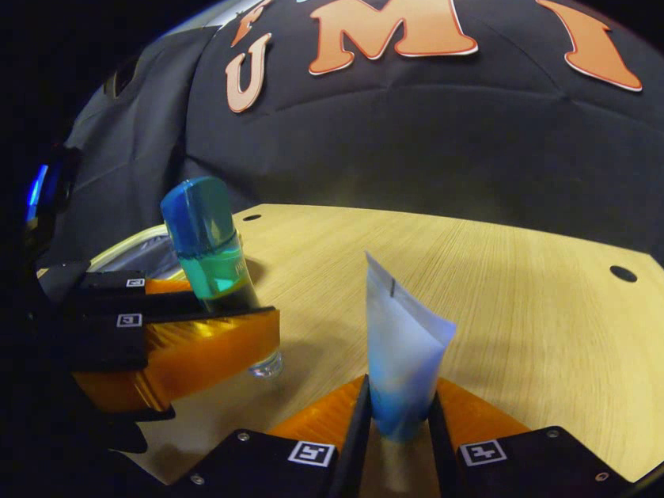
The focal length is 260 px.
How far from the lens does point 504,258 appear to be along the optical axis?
31.1cm

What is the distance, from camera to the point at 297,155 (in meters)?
0.636

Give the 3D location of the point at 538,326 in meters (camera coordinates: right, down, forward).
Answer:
(0.200, 0.086, 0.177)

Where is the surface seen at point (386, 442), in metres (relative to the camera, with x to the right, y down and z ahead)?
(0.025, 0.138, 0.114)

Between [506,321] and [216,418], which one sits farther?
[506,321]

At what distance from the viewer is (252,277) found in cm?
38.6

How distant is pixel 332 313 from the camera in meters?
0.270

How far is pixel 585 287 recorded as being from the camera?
0.671ft

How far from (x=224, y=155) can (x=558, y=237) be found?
1040mm

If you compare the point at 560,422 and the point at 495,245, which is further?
the point at 495,245

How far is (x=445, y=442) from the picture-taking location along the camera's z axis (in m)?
0.061

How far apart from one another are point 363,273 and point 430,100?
373 mm

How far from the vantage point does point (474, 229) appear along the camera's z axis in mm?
420

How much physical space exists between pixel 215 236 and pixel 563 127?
0.494 m

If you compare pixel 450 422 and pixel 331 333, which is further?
pixel 331 333

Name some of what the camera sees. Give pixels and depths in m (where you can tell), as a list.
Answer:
- wooden table (535, 326): 0.179 m
- pale blue tube (400, 359)
- open case (139, 256)

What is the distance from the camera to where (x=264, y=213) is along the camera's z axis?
74.2 centimetres

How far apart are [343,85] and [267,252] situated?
426 millimetres
